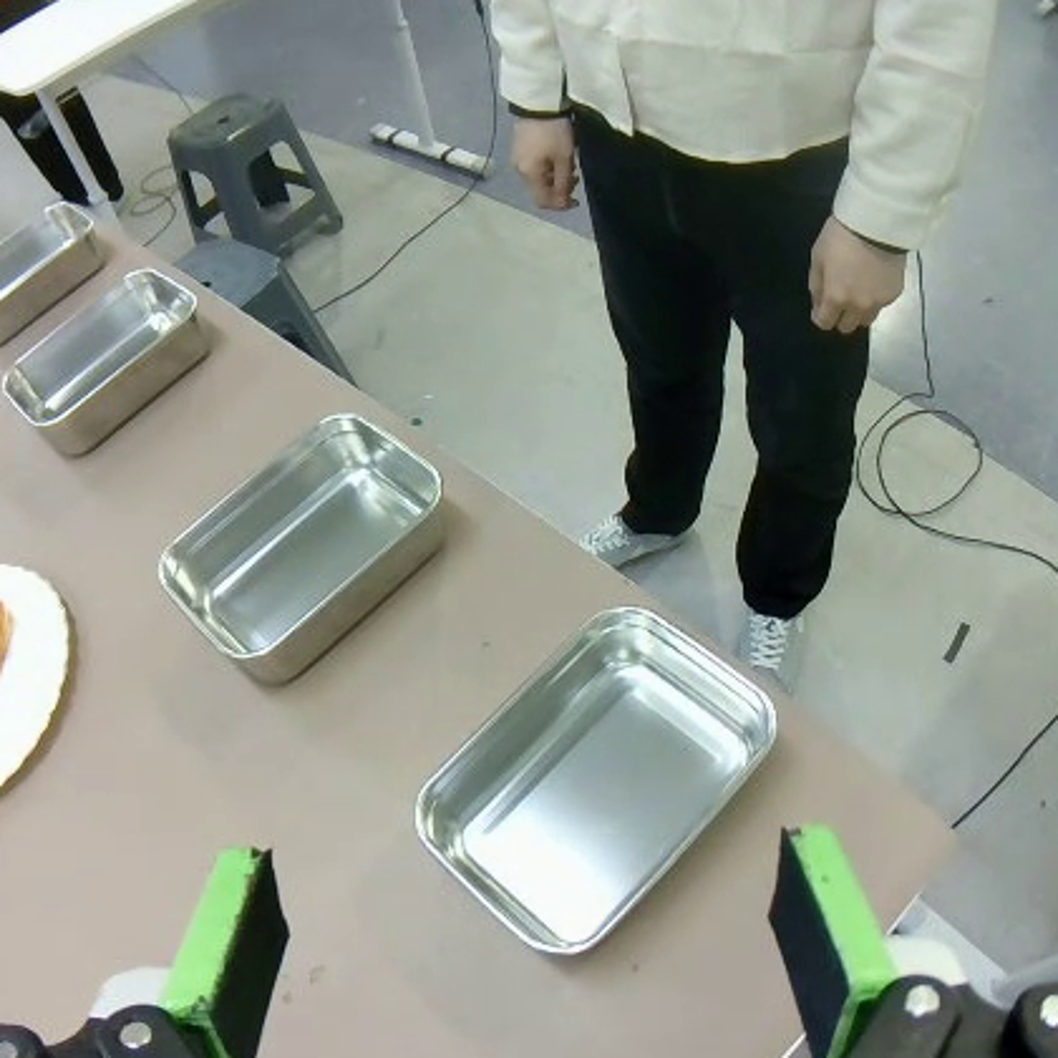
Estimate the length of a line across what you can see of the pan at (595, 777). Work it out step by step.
True size: about 18.8 cm
Opposite edges: (479, 898), (713, 655)
Size in the image = sqrt((713 - 479)^2 + (898 - 655)^2) = 337 px
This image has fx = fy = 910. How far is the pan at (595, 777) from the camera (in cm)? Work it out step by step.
Depth = focal length * true size / size in the image = 910 * 18.8 / 337 = 50.8 cm
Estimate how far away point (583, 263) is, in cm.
212.6
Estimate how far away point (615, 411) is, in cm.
185.4
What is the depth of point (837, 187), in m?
0.77
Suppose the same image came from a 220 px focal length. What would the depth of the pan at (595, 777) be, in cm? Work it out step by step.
Depth = focal length * true size / size in the image = 220 * 18.8 / 337 = 12.3 cm
